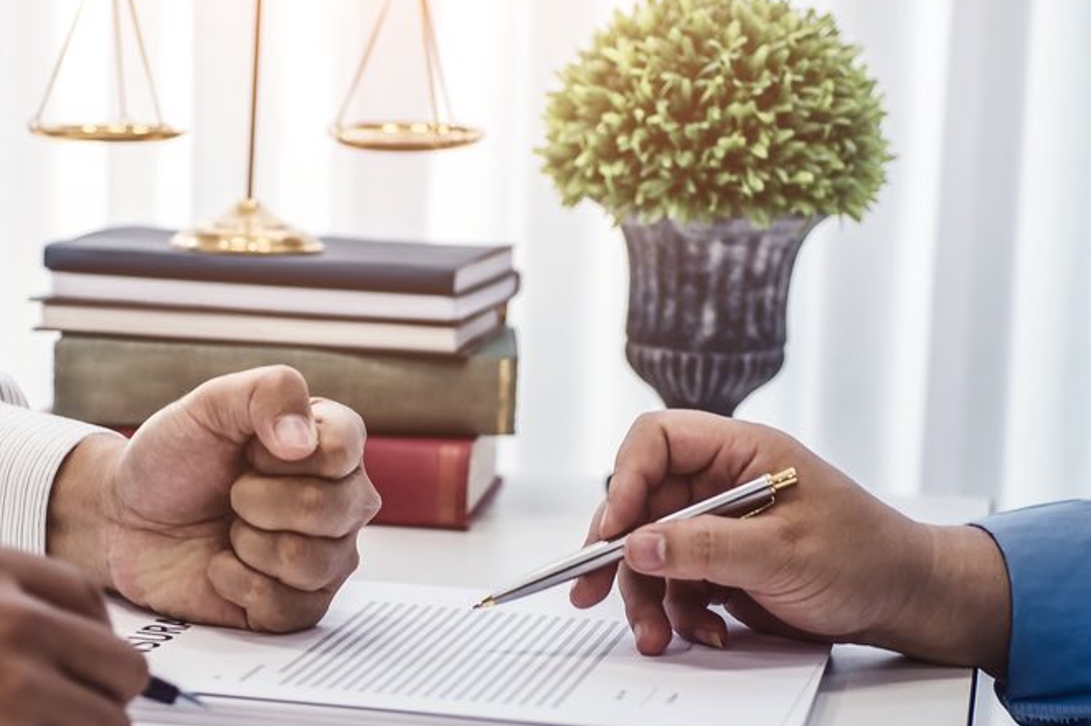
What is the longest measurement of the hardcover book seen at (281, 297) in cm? 22
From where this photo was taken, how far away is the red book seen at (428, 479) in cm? 134
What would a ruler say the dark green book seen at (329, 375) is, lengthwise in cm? 22
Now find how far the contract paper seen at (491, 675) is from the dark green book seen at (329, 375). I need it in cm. 33
